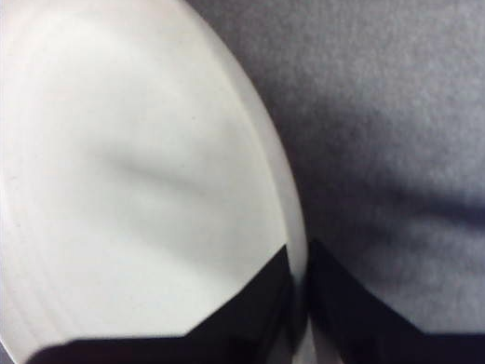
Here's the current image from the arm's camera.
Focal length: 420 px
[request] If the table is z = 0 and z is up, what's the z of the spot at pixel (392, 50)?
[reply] ~0.0 cm.
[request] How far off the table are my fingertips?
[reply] ~4.4 cm.
